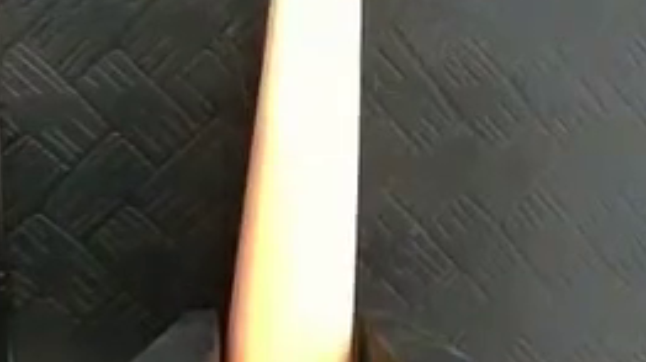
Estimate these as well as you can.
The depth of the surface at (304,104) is 10 centimetres.
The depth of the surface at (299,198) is 10 centimetres.
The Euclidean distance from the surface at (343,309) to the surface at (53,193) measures 4 centimetres.
